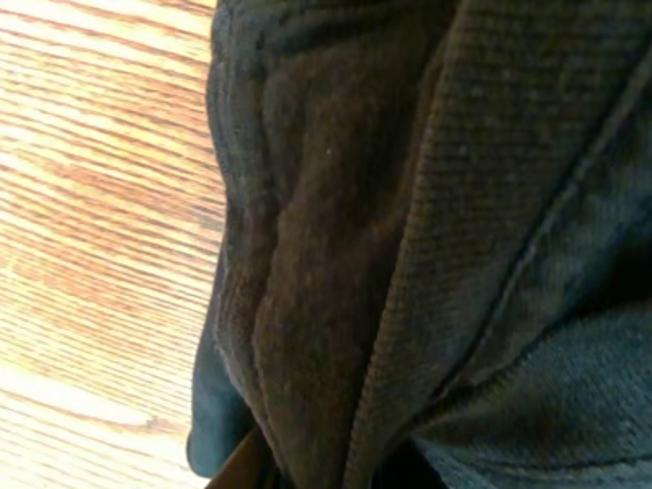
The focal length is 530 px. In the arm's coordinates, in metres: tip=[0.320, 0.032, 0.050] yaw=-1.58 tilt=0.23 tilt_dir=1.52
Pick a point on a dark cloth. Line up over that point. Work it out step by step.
Dark cloth: pixel (533, 298)
Going straight down, the gripper lands at: (328, 441)
Error right in the picture: about 0.037 m
Error up in the picture: about 0.013 m
Picture right, in the arm's axes = (cos(yaw), sin(yaw)) = (cos(-1.58), sin(-1.58)) = (-0.009, -1.000)
Picture up, in the arm's axes = (-sin(yaw), cos(yaw)) = (1.000, -0.009)
Move = error right * picture right + error up * picture up = 0.037 * (-0.009, -1.000) + 0.013 * (1.000, -0.009) = (0.013, -0.037) m
New position = tip + move = (0.320, 0.032) + (0.013, -0.037) = (0.333, -0.005) m
Length of the move = sqrt(0.013^2 + (-0.037)^2) = 0.039 m
Lined up before moving (within 0.02 m)? 0.039 >= 0.02, so no
